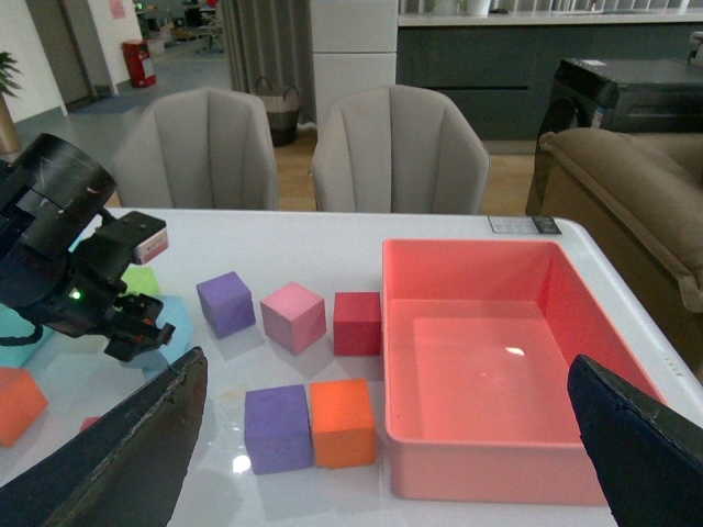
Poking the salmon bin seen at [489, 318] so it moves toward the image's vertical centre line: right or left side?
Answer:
right
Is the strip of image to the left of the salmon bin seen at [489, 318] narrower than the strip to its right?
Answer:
no
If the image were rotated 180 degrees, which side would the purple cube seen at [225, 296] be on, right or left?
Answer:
right
